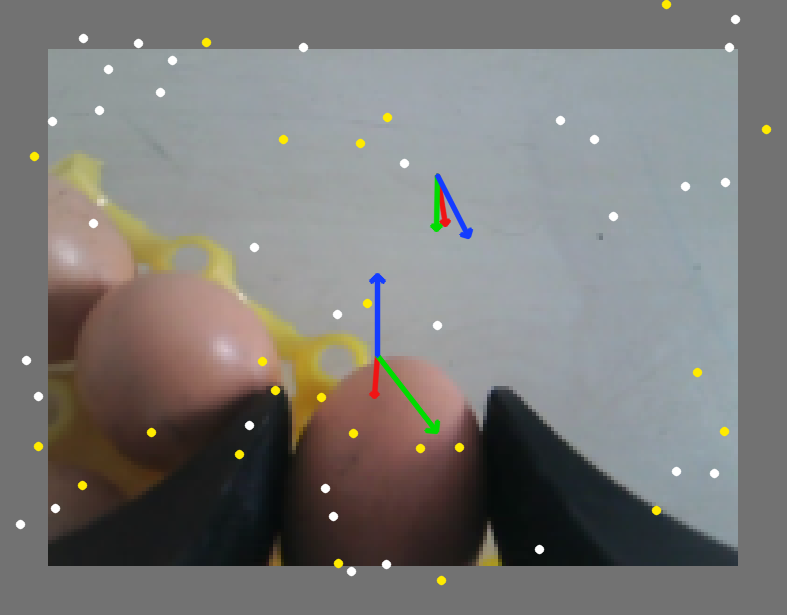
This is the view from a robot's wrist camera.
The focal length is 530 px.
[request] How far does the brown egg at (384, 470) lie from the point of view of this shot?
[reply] Estimated at 3.7 inches.
